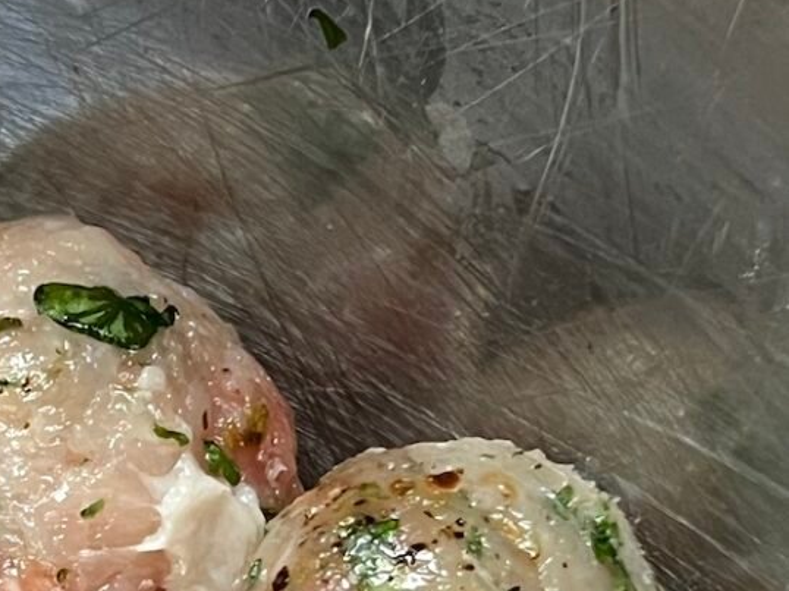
Measured from the camera, the basil leaf piece at (x=104, y=314) is 0.197 m away.
Taking depth into account, the spot at pixel (x=12, y=380) and the basil leaf piece at (x=104, y=314) are 0.010 m apart.
In camera coordinates, the spot at pixel (x=204, y=511) has a depth of 0.198 m.
